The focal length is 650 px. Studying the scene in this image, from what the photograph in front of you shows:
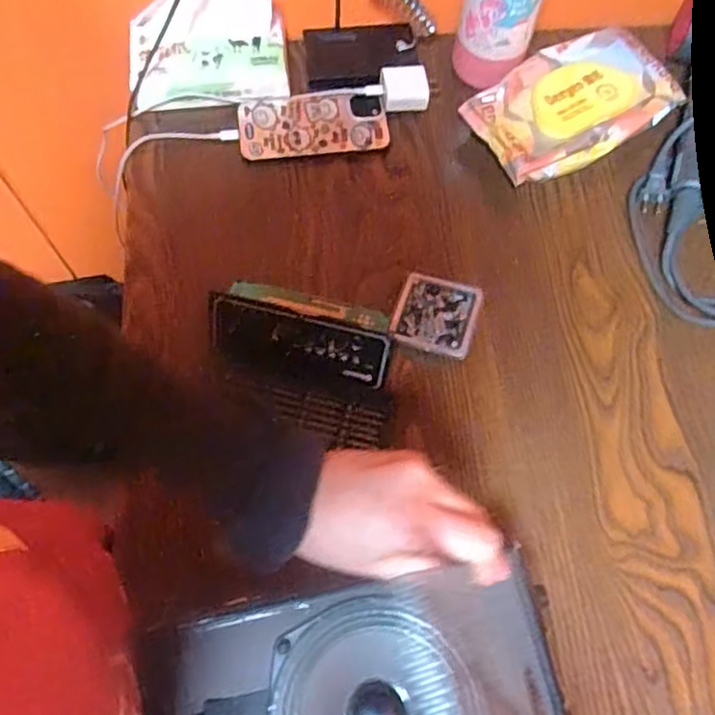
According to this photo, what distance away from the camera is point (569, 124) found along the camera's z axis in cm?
58.0

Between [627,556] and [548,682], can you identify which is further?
[627,556]

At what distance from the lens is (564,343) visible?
55.3cm

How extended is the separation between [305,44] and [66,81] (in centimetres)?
38.6

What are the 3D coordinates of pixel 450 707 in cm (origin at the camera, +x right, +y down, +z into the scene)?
(5.4, 20.4, 38.1)

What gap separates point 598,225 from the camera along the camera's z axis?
0.591m

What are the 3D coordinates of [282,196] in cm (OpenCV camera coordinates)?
(-6.8, -14.8, 59.7)

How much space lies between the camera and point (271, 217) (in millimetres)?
592

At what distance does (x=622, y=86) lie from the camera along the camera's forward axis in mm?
588

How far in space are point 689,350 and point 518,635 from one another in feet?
1.012

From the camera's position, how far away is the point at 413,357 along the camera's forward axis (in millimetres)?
543

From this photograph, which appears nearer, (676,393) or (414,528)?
(414,528)

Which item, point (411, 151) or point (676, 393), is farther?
point (411, 151)

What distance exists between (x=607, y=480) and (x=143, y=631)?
1.163 ft

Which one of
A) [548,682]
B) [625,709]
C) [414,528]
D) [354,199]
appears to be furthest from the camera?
[354,199]

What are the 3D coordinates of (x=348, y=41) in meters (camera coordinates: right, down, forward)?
(-0.009, -0.308, 0.637)

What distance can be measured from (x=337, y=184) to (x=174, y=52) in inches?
7.48

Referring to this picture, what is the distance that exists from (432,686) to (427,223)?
1.230 ft

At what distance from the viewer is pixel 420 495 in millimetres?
286

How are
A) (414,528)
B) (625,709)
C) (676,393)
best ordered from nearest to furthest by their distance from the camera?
(414,528) < (625,709) < (676,393)

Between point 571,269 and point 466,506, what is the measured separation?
348mm

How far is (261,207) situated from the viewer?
59.4 cm

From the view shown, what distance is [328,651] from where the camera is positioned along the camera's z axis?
1.292 feet
